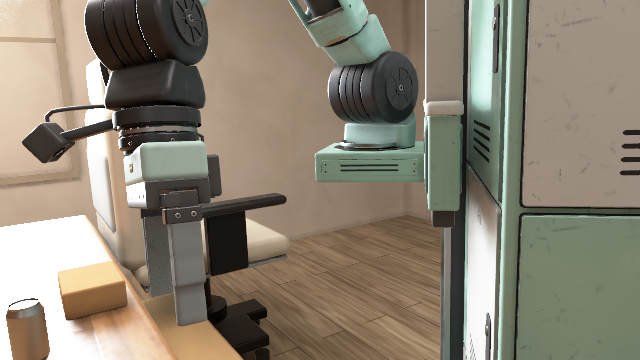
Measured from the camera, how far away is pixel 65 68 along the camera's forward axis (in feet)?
9.569

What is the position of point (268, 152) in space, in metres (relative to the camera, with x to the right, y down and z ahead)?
(-0.423, -0.226, 3.785)

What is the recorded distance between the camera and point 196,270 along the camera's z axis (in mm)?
327

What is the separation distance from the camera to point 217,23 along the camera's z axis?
3.424 meters

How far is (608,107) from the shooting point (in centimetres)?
37.2

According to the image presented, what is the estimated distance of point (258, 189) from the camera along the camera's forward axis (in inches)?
148.74

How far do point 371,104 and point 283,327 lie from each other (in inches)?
78.22

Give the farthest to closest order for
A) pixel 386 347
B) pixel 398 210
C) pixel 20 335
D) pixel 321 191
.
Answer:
pixel 398 210 > pixel 321 191 > pixel 386 347 > pixel 20 335

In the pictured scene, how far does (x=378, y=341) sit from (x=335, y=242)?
5.383 ft

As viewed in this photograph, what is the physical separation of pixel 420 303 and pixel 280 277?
0.988 m

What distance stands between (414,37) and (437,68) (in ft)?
13.611

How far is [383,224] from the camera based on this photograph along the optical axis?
14.445 ft

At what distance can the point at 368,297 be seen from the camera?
281.0 centimetres

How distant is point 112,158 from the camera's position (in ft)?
5.442

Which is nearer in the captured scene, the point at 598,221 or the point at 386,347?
the point at 598,221

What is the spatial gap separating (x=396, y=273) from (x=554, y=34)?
9.591 feet

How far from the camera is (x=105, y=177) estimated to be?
1.702 meters

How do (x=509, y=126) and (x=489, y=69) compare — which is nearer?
(x=509, y=126)

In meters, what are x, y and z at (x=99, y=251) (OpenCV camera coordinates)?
(-0.720, 0.233, 1.504)

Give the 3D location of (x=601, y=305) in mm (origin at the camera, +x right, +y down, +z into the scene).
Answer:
(245, 109, 400)

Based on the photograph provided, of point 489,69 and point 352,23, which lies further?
point 352,23

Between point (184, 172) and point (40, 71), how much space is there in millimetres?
3082

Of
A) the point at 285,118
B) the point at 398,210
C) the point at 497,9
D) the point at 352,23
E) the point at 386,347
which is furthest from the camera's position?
the point at 398,210
